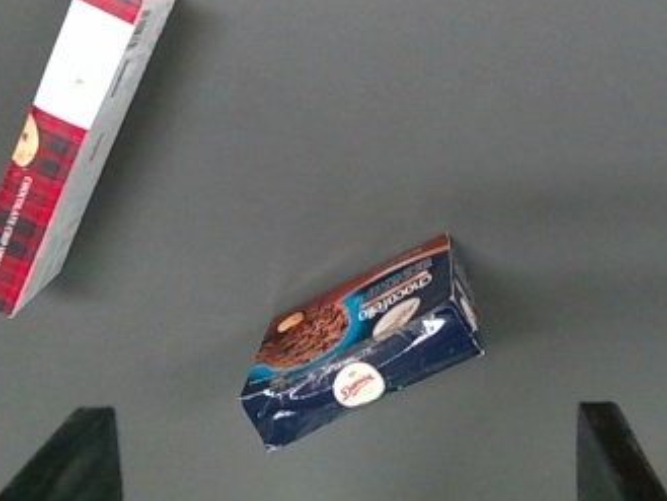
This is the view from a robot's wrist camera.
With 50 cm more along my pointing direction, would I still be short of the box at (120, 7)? No
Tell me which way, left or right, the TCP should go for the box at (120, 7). Left
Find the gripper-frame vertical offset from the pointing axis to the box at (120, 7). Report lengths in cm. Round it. 9 cm up
